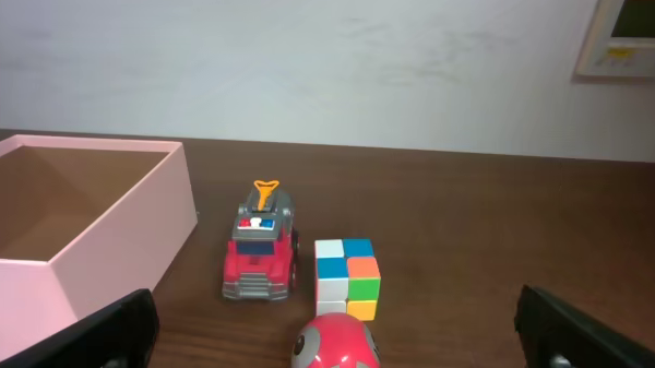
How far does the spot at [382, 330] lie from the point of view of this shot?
~29.6 cm
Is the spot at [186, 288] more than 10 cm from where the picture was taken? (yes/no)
yes
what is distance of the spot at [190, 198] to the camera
~39.6 cm
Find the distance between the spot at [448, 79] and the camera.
~55.5 cm
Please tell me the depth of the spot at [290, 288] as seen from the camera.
~32.6 cm
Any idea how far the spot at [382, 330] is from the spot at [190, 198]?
~24.7 cm
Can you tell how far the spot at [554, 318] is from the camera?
~7.8 cm
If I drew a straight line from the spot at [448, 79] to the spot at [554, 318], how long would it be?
~53.4 cm
